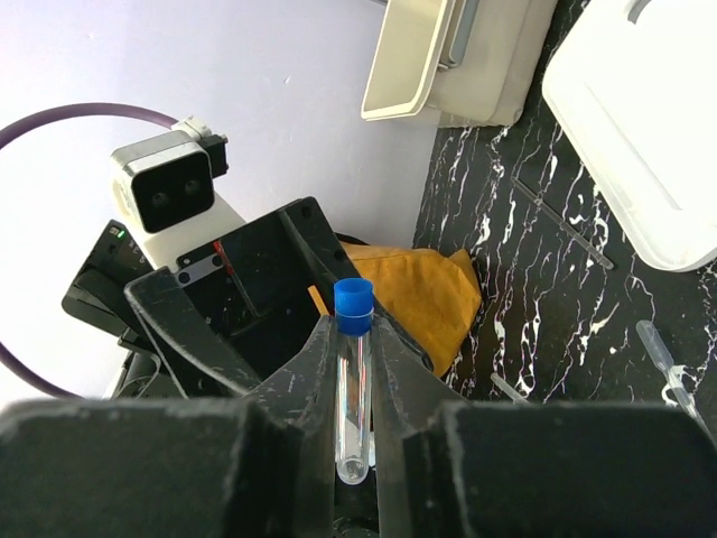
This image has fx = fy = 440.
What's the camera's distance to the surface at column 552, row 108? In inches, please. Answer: Close to 18 inches.
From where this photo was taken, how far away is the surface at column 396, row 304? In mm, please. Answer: Somewhere near 534 millimetres.
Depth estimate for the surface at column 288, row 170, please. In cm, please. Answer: Maybe 78 centimetres.
